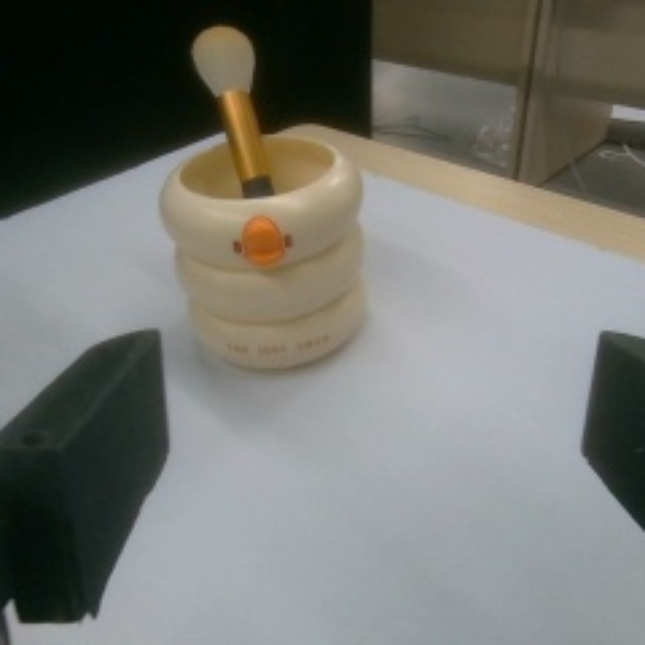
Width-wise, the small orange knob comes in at 21 millimeters.
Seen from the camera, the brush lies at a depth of 307 millimeters.
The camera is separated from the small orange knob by 258 millimeters.
